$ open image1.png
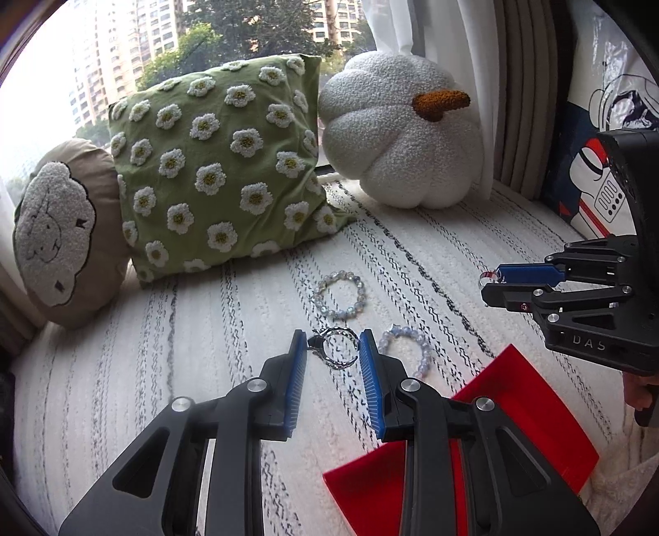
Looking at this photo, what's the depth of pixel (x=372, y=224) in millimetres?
435mm

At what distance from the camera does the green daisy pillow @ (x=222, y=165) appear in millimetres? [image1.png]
314mm

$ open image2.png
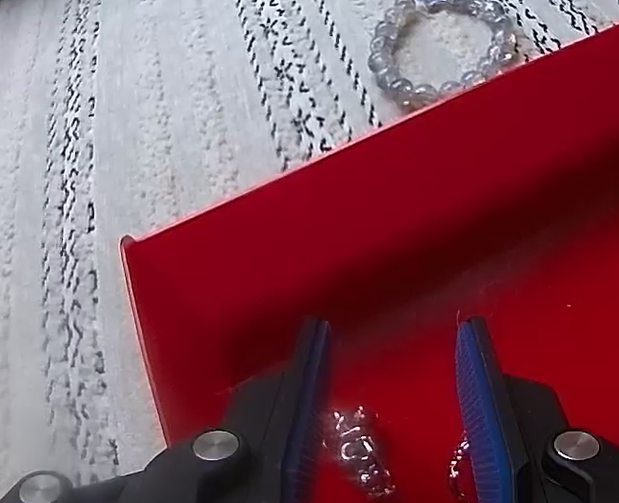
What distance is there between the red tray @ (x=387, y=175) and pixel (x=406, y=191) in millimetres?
10mm

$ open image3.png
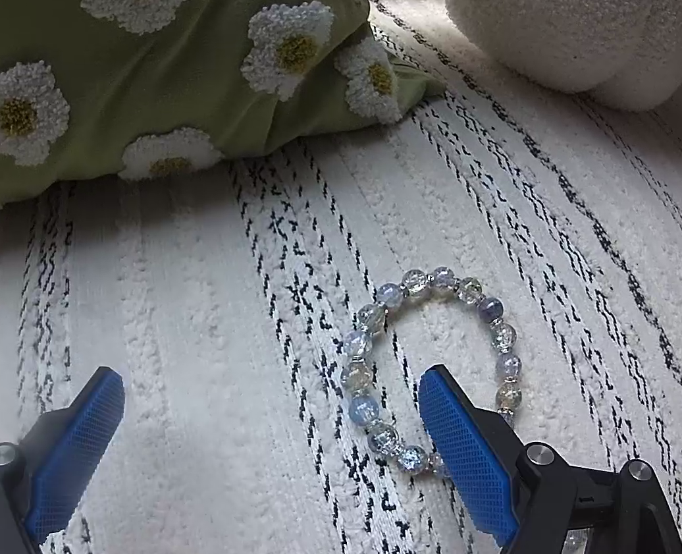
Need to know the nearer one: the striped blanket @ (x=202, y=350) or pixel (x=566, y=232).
the striped blanket @ (x=202, y=350)

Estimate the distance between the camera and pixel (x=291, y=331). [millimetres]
143mm

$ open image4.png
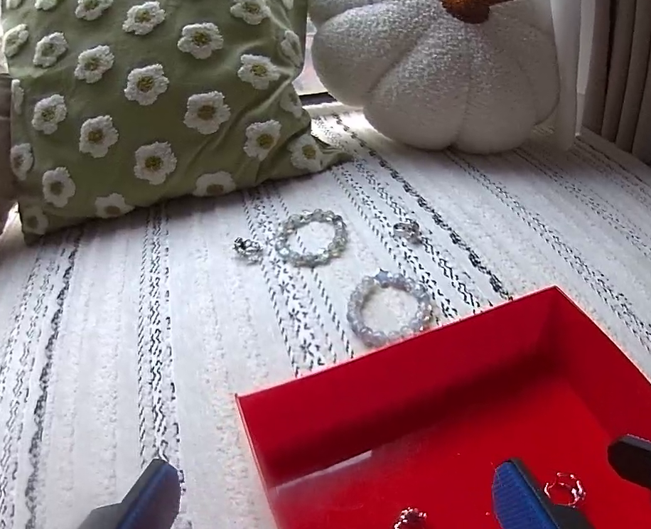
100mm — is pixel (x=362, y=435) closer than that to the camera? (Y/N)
N

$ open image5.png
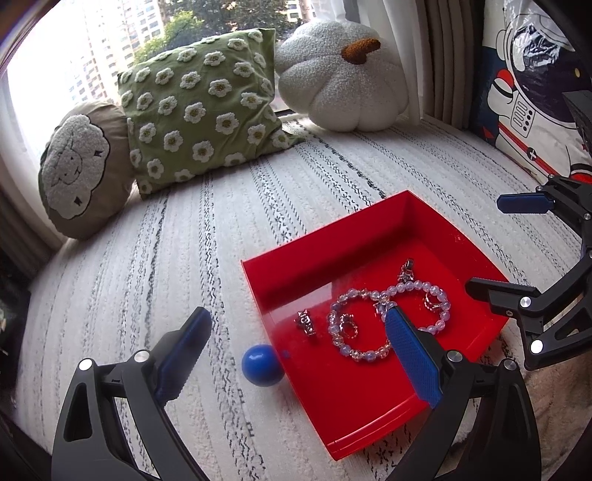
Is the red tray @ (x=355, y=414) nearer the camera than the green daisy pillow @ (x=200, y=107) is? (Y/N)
Y

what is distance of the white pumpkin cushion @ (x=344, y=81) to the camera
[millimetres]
384mm

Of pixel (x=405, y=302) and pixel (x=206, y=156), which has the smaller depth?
pixel (x=405, y=302)

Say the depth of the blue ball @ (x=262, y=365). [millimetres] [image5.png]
146mm

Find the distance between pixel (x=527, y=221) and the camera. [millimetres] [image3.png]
181mm

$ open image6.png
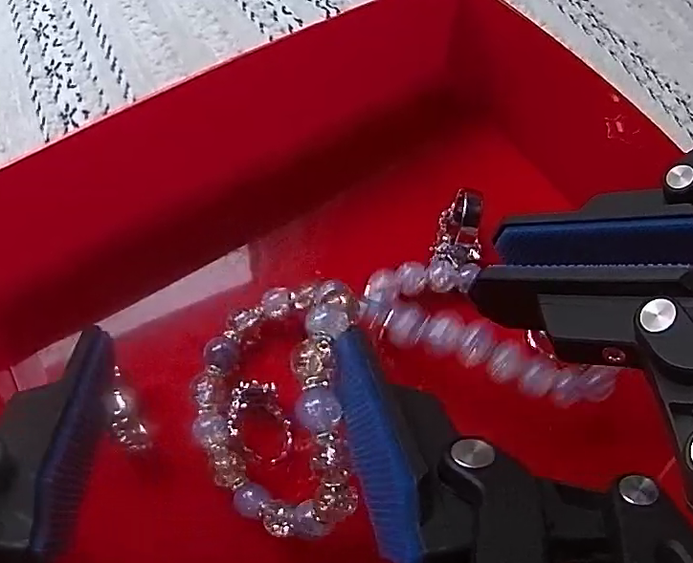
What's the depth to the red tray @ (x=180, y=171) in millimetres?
177mm

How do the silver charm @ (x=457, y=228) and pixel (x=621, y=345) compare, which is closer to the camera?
pixel (x=621, y=345)

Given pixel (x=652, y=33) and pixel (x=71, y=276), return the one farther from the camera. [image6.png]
pixel (x=652, y=33)

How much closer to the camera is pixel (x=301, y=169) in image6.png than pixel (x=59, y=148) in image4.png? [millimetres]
206mm

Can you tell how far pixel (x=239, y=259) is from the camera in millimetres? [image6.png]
188mm

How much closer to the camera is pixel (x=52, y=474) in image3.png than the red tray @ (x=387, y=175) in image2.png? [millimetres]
97mm

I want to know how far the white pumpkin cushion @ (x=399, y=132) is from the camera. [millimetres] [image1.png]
354mm

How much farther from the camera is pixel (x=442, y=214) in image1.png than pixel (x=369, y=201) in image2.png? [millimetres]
280mm

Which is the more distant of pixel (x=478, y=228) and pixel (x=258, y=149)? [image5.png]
pixel (x=258, y=149)

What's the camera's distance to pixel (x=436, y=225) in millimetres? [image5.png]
215mm

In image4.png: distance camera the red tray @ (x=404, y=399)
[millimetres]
238mm

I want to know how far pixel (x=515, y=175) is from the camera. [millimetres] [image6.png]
214mm

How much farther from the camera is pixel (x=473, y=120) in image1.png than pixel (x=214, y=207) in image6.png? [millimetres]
163mm

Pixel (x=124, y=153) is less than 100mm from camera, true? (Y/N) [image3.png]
N

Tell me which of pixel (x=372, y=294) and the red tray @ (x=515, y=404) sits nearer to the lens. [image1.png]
the red tray @ (x=515, y=404)

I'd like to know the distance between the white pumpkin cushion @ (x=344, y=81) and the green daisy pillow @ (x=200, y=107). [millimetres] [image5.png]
305mm

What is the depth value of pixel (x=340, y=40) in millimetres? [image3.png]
170mm

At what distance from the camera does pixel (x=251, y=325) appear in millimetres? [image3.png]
143mm

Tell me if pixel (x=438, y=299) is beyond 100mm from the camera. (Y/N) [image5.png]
Y

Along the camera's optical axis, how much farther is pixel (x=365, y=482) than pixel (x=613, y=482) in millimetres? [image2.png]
76mm

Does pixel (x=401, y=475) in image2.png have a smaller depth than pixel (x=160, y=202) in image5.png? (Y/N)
Y

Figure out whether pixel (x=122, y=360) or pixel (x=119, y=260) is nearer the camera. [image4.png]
pixel (x=122, y=360)

